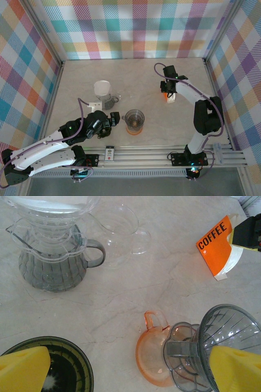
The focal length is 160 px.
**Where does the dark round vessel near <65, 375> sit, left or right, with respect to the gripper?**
Left.

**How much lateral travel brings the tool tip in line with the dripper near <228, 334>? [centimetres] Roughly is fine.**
13cm right.

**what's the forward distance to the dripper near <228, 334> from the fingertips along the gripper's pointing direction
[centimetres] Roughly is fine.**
9cm.

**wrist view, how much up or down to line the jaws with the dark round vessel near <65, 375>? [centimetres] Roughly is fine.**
12cm down.

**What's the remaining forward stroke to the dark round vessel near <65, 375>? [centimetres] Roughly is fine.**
7cm.

